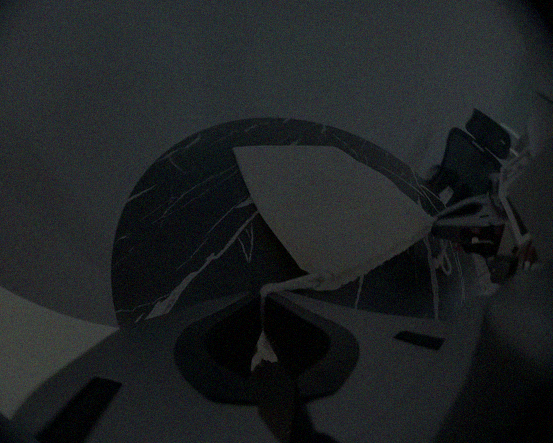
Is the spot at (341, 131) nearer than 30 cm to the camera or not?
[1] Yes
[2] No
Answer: [2]
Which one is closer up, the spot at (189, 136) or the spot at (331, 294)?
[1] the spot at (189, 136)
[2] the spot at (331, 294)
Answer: [2]
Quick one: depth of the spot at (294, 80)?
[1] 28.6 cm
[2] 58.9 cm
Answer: [2]
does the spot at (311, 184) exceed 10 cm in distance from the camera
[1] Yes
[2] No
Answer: [1]
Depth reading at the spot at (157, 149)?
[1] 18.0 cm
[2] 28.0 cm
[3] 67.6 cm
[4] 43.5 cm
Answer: [2]
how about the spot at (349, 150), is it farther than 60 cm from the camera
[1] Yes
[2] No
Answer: [2]
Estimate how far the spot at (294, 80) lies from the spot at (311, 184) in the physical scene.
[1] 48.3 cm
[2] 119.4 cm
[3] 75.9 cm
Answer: [3]
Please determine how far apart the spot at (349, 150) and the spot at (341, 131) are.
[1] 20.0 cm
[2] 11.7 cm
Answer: [1]
